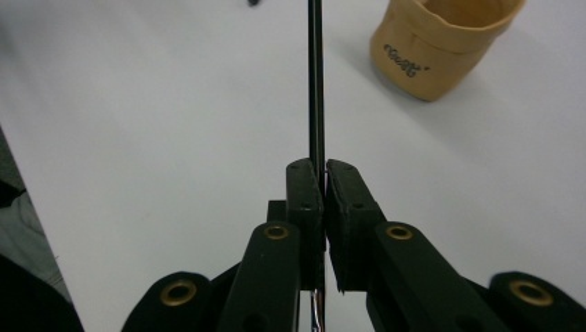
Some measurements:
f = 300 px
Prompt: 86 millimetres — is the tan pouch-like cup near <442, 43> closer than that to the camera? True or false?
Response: False.

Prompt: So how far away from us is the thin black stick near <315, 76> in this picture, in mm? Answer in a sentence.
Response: The distance from the camera to the thin black stick near <315, 76> is 93 millimetres.

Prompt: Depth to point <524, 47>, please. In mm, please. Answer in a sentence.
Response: The estimated depth of point <524, 47> from the camera is 257 millimetres.

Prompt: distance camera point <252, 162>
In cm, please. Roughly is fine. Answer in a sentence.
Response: The distance between the lens and point <252, 162> is 24 centimetres.

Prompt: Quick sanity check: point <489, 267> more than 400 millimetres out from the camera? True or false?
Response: False.

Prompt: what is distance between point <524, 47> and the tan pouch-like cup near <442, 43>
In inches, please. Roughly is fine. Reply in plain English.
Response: Straight-line distance, point <524, 47> to the tan pouch-like cup near <442, 43>: 5 inches.

